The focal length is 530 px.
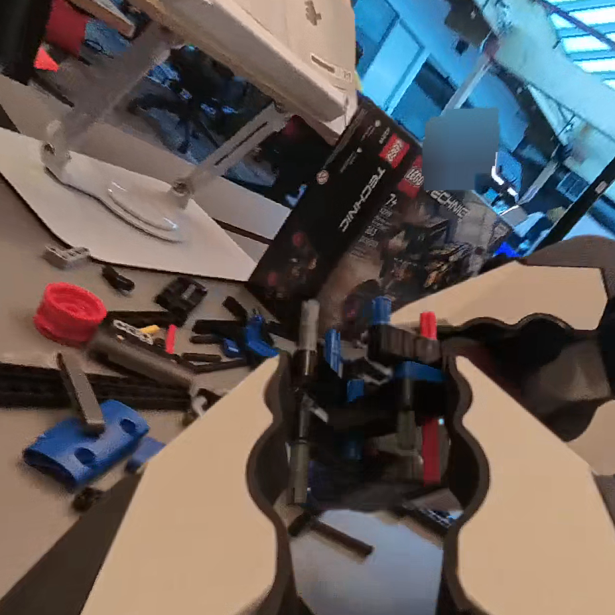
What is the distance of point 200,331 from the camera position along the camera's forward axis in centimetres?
39.9

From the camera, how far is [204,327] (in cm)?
39.8

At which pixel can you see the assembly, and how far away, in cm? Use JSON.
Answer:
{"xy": [367, 386], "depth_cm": 13.3}

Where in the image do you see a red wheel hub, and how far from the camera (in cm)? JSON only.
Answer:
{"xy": [70, 311], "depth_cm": 31.2}

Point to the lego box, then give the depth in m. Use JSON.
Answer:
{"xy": [367, 221], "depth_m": 0.463}

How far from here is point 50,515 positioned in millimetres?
208

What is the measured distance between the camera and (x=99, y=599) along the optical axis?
68 mm

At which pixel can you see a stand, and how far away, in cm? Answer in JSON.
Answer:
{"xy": [270, 50], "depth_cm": 42.0}

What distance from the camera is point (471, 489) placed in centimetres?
9.0
